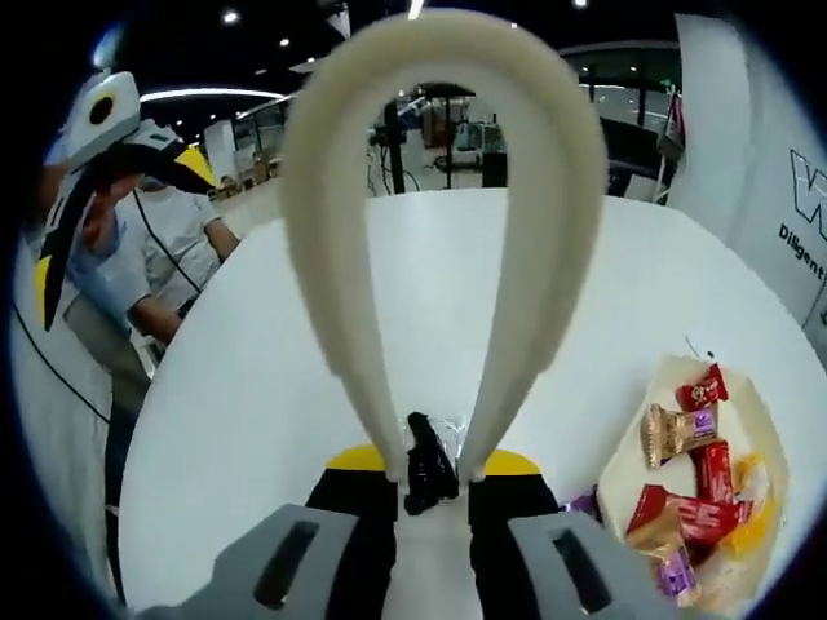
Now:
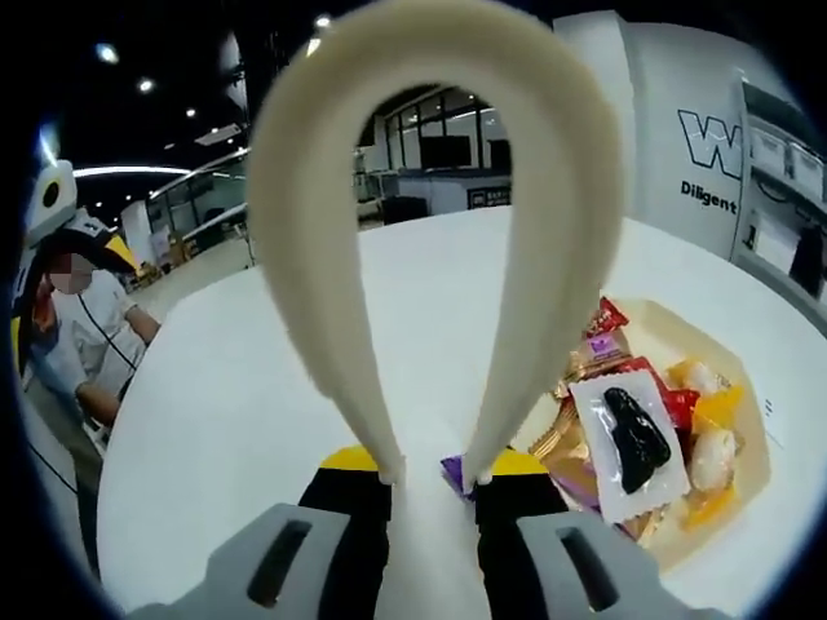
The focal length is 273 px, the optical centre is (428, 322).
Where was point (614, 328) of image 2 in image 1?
[713, 401]
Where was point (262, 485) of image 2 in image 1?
hidden
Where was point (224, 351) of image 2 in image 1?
[304, 303]
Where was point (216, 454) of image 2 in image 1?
[282, 434]
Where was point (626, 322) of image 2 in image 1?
[725, 397]
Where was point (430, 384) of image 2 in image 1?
[542, 412]
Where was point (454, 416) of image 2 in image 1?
[557, 457]
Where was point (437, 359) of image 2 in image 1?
[552, 382]
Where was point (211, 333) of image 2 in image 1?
[290, 275]
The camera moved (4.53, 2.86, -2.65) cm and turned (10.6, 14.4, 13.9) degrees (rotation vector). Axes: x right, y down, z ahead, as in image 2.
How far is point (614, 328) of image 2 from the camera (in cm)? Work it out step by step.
Same point in image 1: (713, 401)
Lens distortion: too large to triangulate
Estimated depth: about 17.3 cm
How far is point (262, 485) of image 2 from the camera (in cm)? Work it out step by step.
Same point in image 1: hidden, so can't triangulate
Estimated depth: about 11.8 cm
